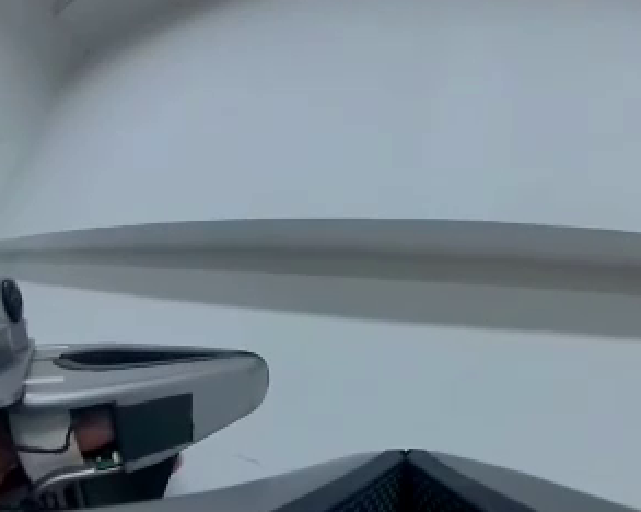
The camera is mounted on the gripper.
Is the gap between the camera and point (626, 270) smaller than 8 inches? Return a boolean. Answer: false
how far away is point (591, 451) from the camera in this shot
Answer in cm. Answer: 38.9 centimeters or so.
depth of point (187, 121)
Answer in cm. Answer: Looks like 103.3 centimeters.
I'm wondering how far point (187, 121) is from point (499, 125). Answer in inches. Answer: 35.5 inches or so.
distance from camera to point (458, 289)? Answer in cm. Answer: About 65.1 centimeters.
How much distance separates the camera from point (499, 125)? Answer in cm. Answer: Its depth is about 64.1 centimeters.
